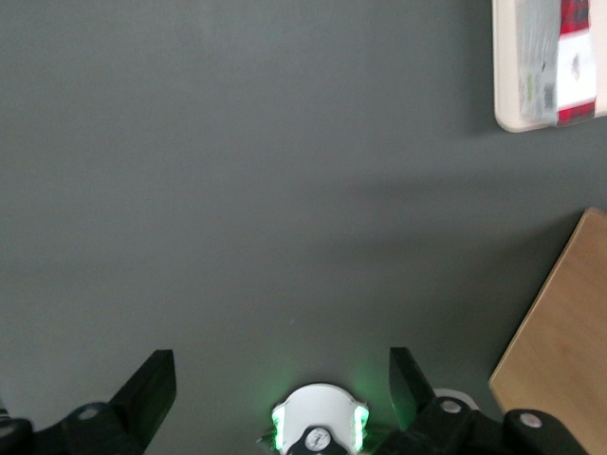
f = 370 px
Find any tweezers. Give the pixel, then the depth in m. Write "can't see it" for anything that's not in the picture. can't see it
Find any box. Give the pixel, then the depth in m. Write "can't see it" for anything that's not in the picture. column 569, row 59, 0.42 meters
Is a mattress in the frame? no
